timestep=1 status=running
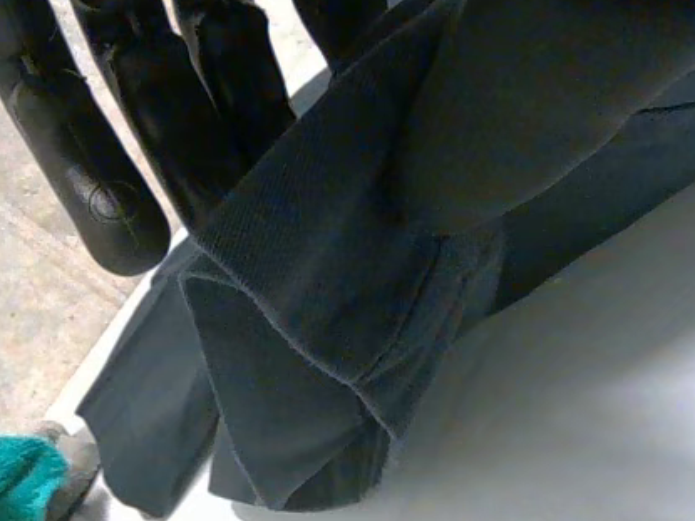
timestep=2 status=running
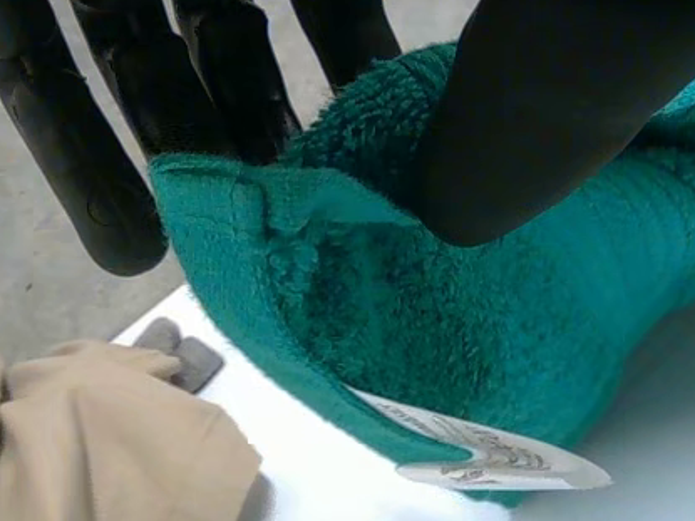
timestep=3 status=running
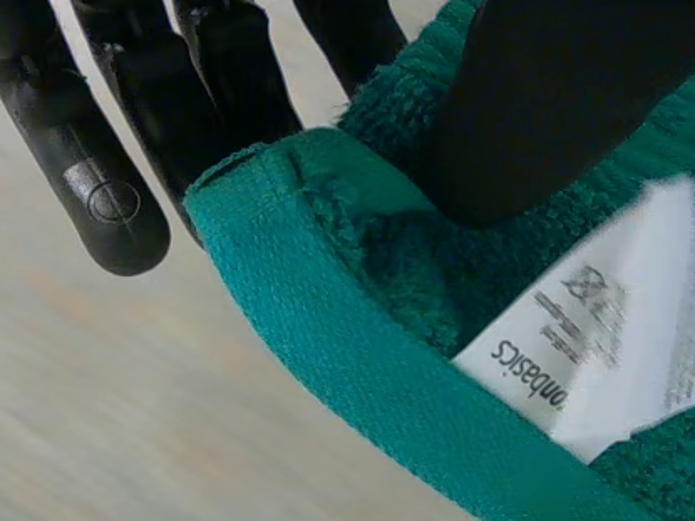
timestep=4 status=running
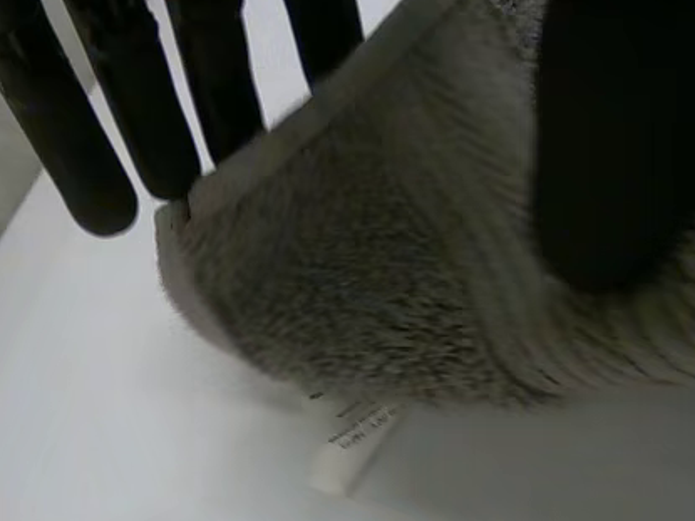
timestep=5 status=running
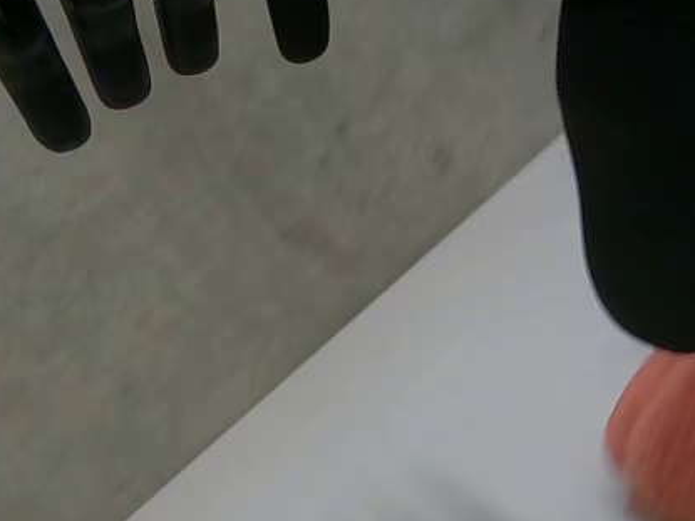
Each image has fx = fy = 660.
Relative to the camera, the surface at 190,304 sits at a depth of 0.658 m.
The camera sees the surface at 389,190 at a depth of 0.728 m.
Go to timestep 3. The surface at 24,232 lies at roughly 0.577 m from the camera.
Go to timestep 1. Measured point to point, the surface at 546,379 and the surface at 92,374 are 0.505 m apart.
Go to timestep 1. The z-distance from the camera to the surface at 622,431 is 0.193 m.
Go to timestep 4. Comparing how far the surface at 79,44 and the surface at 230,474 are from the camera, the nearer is the surface at 230,474.
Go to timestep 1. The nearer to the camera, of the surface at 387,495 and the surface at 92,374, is the surface at 387,495.
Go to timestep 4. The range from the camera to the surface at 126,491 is 0.193 m.
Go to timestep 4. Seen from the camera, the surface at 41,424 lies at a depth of 0.257 m.
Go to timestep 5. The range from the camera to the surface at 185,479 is 0.631 m.
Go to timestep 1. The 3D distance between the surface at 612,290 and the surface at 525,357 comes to 0.037 m.
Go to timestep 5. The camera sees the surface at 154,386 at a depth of 0.648 m.
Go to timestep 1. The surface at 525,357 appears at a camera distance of 0.236 m.
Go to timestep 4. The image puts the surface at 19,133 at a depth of 0.526 m.
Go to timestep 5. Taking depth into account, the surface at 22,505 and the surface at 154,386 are 0.166 m apart.
